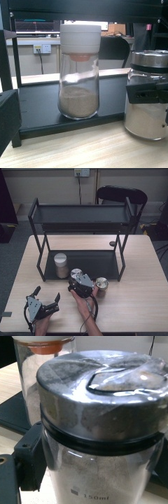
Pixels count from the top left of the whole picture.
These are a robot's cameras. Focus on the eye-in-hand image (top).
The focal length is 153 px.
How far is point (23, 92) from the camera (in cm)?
40.4
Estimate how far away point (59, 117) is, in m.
0.272
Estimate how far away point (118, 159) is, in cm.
20.0
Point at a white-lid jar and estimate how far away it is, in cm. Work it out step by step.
Position in the image: (78, 70)
Opposite edges: (78, 119), (80, 25)
Size in the image = sqrt((80 - 78)**2 + (119 - 25)**2) = 94 px
True size ~ 14.8 cm
Depth = focal length * true size / size in the image = 153 * 14.8 / 94 = 24.1 cm
